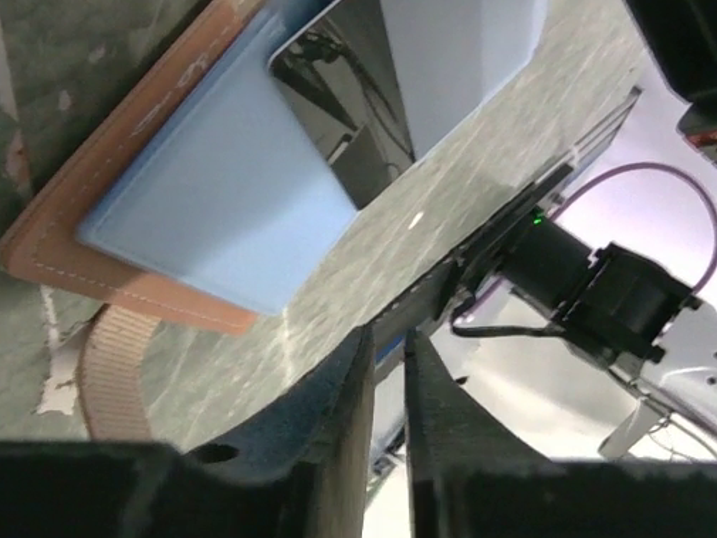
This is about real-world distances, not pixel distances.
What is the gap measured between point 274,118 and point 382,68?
3.0cm

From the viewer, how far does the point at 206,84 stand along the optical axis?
113 millimetres

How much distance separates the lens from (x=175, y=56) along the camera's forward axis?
108 millimetres

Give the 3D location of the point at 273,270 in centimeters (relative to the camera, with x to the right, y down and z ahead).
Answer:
(-2.3, 0.0, 17.6)

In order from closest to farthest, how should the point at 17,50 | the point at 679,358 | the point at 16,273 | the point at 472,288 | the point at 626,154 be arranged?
1. the point at 17,50
2. the point at 16,273
3. the point at 679,358
4. the point at 472,288
5. the point at 626,154

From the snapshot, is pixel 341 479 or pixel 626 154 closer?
pixel 341 479

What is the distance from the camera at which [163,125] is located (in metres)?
0.11

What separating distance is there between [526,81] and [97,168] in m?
0.23

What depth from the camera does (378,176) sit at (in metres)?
0.18

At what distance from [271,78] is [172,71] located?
1.9cm

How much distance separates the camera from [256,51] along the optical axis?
0.12 meters

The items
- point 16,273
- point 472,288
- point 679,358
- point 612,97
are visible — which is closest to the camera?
point 16,273

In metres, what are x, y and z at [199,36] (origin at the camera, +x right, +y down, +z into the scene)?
(-0.027, -0.040, 0.108)

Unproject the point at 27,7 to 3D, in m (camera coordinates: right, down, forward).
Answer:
(-0.045, -0.036, 0.088)

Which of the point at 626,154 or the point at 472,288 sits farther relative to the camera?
the point at 626,154

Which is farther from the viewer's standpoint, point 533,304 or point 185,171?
point 533,304

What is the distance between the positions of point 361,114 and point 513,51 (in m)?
0.07

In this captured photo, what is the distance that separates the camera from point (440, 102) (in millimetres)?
176

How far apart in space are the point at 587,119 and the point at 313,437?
1.587 feet

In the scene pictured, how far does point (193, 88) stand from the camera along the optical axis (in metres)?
0.11

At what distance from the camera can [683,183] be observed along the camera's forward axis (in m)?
0.67

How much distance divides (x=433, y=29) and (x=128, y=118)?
7.5cm

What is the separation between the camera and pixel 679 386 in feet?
1.33
